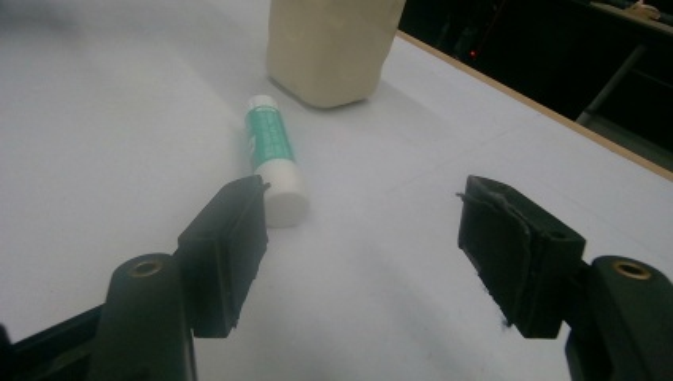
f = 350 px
What's the distance to pixel <600, 154> from the camera position?
[A] 16.1 cm
[B] 74.0 cm
[C] 158.5 cm
[D] 34.5 cm
Answer: D
What's the distance to the glue stick near <272, 154> from the camera position?
[A] 12.1 cm
[B] 18.0 cm
[C] 5.5 cm
[D] 8.2 cm
Answer: B
What's the distance to the cup near <329, 48> from the camera position?
[A] 13.1 cm
[B] 44.3 cm
[C] 24.1 cm
[D] 7.1 cm
Answer: C
What's the distance to pixel <19, 100> from the camera position?
[A] 20.7 cm
[B] 35.5 cm
[C] 61.0 cm
Answer: A
